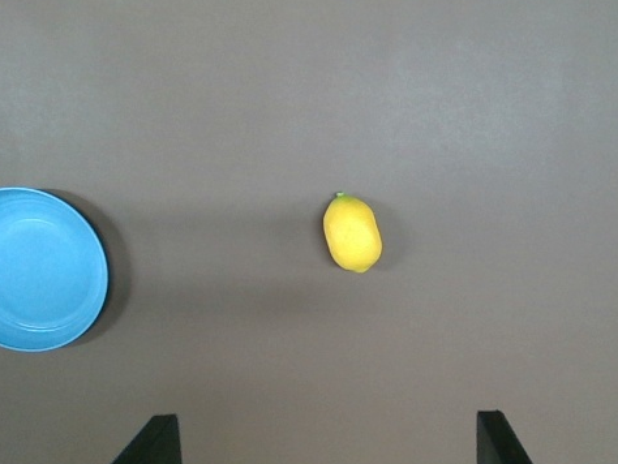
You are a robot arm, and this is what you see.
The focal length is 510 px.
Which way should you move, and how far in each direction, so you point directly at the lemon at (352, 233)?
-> 3 mm right, 16 mm up
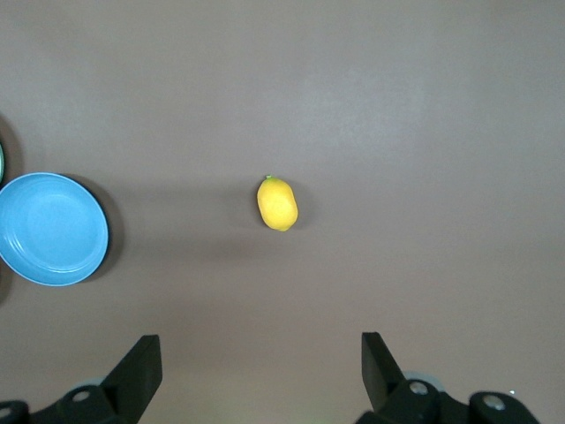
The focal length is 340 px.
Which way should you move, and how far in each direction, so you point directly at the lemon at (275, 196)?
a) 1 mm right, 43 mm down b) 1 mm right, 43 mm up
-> b) 1 mm right, 43 mm up
